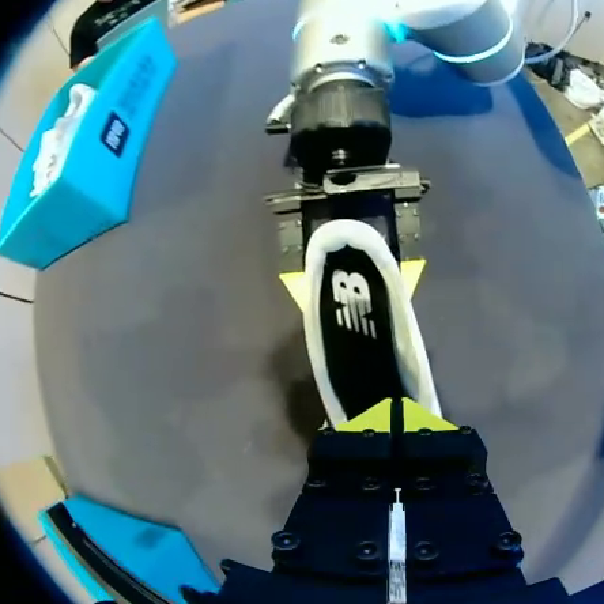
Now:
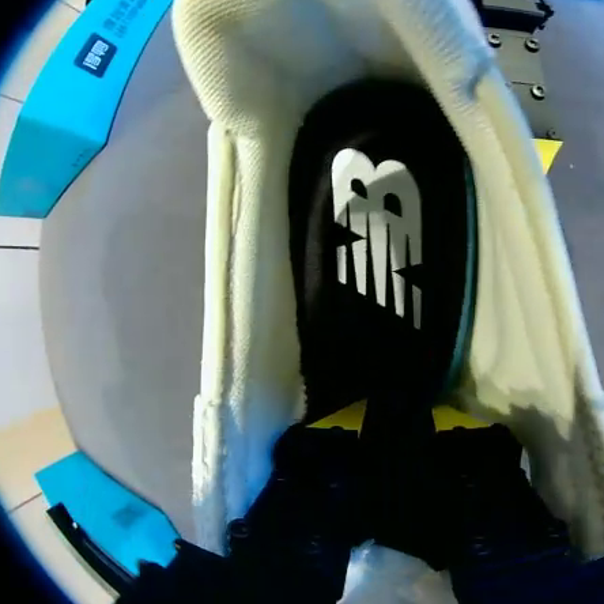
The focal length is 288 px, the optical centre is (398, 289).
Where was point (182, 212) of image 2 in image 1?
[222, 289]
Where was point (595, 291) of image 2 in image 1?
[463, 320]
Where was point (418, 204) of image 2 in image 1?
[367, 290]
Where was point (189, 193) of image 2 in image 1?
[226, 277]
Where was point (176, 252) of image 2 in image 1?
[219, 314]
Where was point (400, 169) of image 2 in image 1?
[359, 276]
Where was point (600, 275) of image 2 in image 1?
[465, 312]
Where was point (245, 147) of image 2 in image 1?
[315, 278]
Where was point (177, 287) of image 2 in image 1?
[221, 337]
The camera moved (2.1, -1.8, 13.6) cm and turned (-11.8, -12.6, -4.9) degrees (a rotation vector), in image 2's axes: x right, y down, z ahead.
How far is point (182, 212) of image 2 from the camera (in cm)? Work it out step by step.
Match in image 1: (222, 289)
Lens distortion: too large to triangulate
Depth by eye ≈ 14.1 cm
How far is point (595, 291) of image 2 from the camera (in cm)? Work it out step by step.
Match in image 1: (463, 320)
Lens distortion: too large to triangulate
Depth by eye ≈ 12.5 cm
